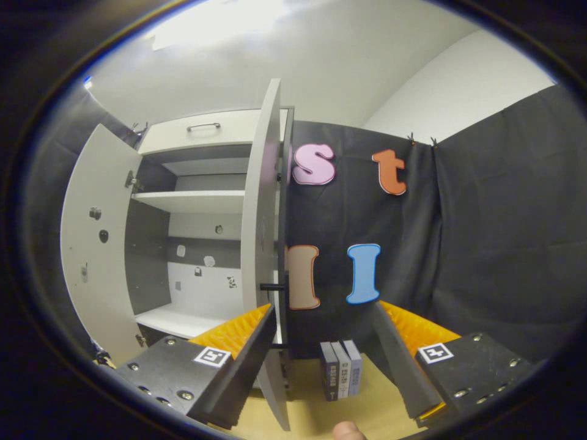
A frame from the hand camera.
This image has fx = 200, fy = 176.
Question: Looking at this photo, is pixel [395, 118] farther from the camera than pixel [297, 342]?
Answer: Yes

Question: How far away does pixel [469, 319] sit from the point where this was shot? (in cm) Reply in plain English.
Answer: Somewhere near 49.1 centimetres.

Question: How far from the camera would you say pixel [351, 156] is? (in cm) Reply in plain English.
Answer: About 88.3 centimetres from the camera.

